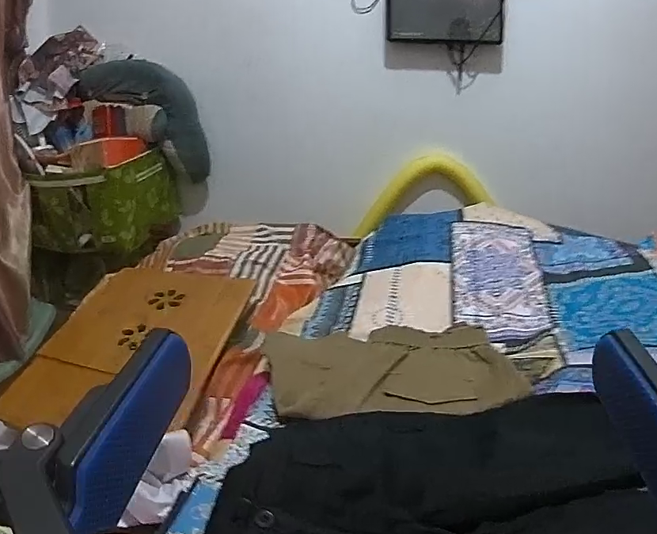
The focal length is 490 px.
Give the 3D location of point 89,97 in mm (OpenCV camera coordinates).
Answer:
(-930, -603, 1613)

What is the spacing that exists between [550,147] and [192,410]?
4.961 feet

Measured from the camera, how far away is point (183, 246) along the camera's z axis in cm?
124.9

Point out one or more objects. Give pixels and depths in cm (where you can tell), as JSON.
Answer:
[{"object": "wooden lap desk", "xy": [127, 342]}, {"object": "folded khaki garment", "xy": [389, 377], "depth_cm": 63.4}]

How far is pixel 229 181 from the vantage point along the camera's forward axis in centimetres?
189.0

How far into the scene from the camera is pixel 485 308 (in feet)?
2.615

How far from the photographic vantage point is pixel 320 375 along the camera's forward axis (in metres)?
0.639

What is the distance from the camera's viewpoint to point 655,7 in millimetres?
1287

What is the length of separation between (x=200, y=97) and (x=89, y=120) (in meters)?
0.452

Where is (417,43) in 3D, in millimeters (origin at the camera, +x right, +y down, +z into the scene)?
(300, -772, 1544)

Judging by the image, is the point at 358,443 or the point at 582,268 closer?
the point at 358,443

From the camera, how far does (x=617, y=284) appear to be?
0.768m

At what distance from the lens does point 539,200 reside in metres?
1.705

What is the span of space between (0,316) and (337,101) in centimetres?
144.4

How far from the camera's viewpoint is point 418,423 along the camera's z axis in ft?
1.762

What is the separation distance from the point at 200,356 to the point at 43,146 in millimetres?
1273

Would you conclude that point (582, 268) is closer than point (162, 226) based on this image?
Yes

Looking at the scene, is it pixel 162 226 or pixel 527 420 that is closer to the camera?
pixel 527 420
